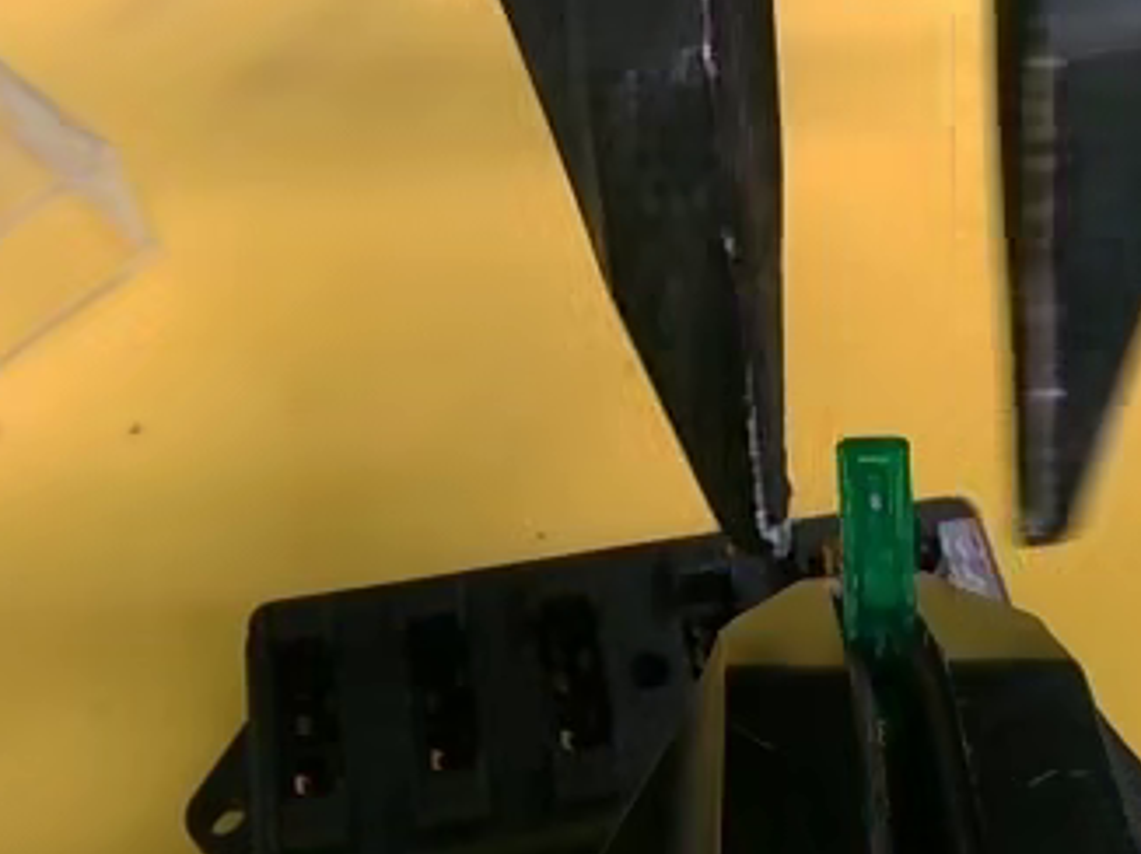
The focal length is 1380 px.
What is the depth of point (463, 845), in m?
0.142
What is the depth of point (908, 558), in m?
0.084
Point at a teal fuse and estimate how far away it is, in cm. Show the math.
Position in the image: (876, 463)
Opposite edges: (875, 438), (880, 652)
Apparent span = √((880 − 875)² + (652 − 438)²) = 214 px
Real span ≈ 1.3 cm
Depth = focal length × real span / apparent span = 1380 × 1.3 / 214 = 8.4 cm
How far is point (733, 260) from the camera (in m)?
0.076
